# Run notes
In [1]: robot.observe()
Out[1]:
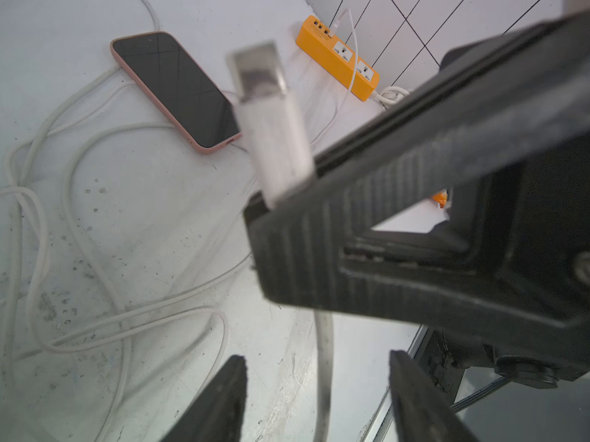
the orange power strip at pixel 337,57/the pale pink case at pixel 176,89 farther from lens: the orange power strip
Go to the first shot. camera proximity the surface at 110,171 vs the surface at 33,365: the surface at 33,365
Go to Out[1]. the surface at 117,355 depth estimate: 19.9 cm
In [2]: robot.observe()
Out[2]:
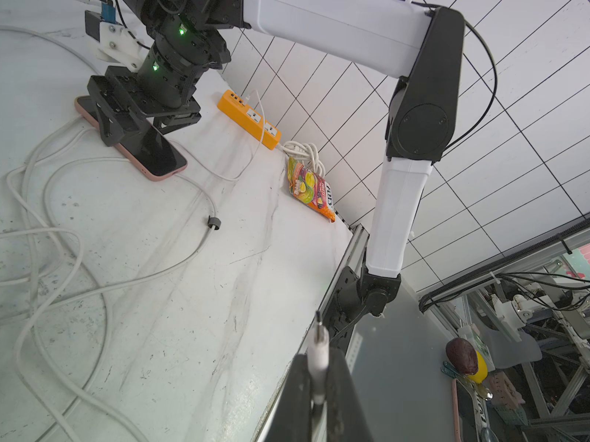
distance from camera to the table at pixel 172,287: 32.8 cm
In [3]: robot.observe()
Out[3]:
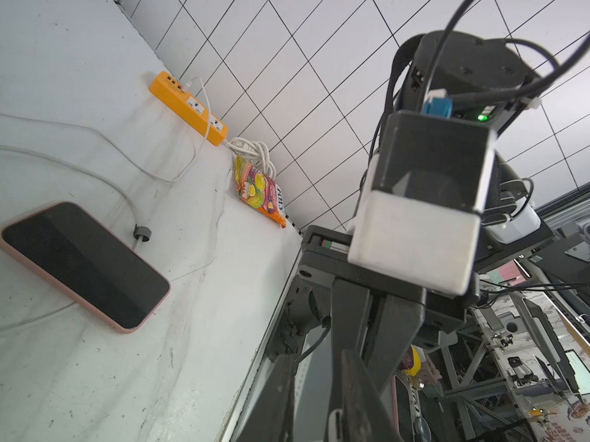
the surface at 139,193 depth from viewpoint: 38.2 cm
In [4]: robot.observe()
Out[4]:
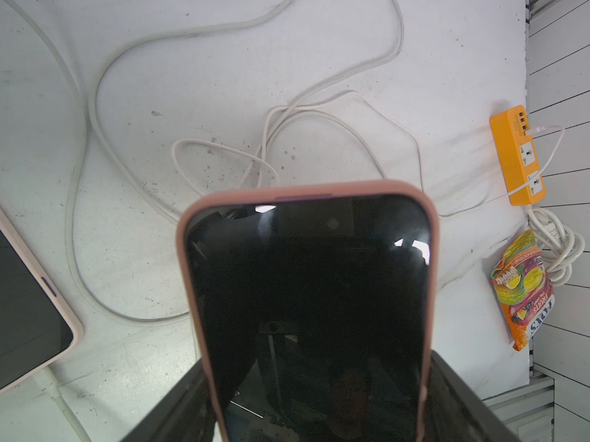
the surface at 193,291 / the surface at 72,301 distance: 24.5 cm
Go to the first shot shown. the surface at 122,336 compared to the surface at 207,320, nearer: the surface at 122,336
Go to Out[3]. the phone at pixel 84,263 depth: 28.3 cm
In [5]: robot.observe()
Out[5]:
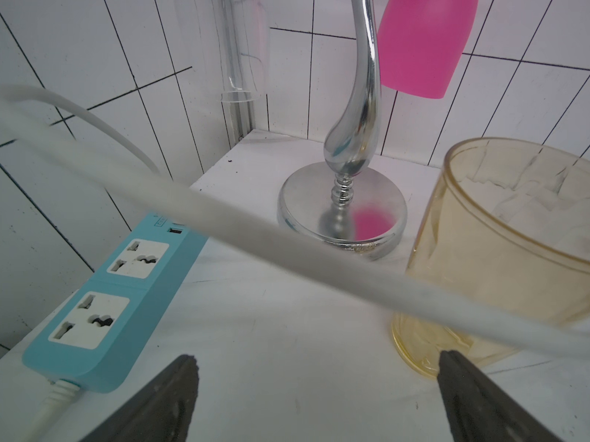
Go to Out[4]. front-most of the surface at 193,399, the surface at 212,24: the surface at 193,399
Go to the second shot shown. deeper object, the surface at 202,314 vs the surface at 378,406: the surface at 378,406
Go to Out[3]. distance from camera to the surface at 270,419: 6.3 cm
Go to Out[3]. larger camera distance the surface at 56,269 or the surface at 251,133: the surface at 251,133
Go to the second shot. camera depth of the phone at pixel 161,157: 40.2 cm
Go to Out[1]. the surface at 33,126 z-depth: 22.8 cm
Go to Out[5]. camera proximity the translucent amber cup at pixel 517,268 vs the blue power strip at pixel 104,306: the translucent amber cup
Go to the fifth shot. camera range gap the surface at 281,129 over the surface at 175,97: 6.9 cm
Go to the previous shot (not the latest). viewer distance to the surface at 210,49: 27.5 cm
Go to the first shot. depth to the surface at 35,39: 25.3 cm
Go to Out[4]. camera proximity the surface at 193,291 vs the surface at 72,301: the surface at 193,291
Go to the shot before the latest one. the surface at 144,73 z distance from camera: 25.6 cm
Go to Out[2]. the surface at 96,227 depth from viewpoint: 31.0 cm
